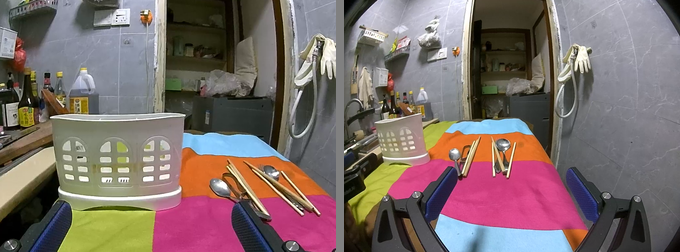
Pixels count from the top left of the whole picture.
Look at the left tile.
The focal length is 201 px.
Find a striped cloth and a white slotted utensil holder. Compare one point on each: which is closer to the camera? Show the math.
Striped cloth: pixel (194, 239), depth ≈ 21.1 cm
White slotted utensil holder: pixel (118, 159), depth ≈ 24.6 cm
Compare the depths: 21.1 < 24.6
Closer to the camera: striped cloth
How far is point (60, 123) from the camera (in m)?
0.239
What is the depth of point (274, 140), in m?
1.016
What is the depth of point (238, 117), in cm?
125.9
